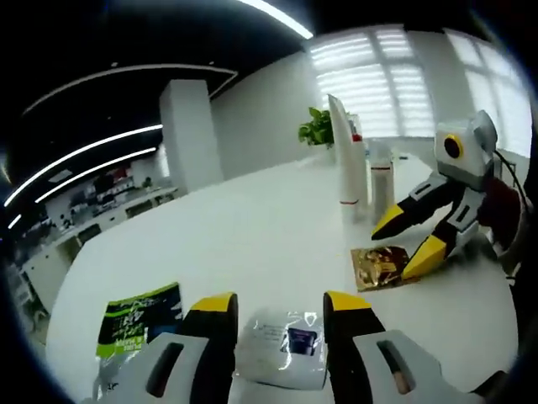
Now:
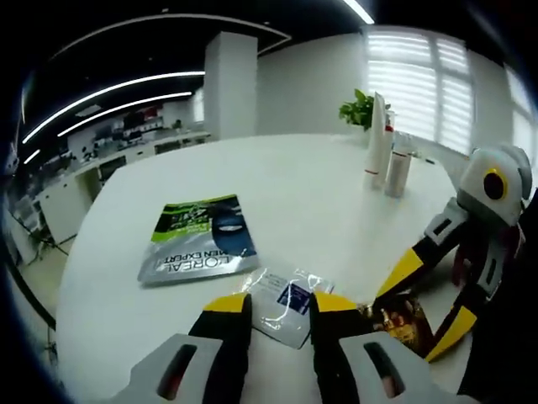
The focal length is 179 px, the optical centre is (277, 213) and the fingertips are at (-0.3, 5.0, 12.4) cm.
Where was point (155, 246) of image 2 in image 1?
[102, 361]
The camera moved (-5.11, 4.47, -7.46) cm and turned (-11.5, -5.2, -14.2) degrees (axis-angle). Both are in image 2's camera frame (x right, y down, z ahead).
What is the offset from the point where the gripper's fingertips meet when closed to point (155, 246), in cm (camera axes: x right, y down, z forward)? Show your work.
Match in image 1: (102, 361)
Lens distortion: too large to triangulate
Depth ~ 16.1 cm
Right of the camera ~ -13.3 cm
Down from the camera ~ 3.6 cm
Offset = (right, down, depth) - fingertips = (-13.3, 3.6, 16.1) - (-0.3, 5.0, 12.4) = (-13.0, -1.4, 3.7) cm
If I closed now, would that point be between the fingertips? no
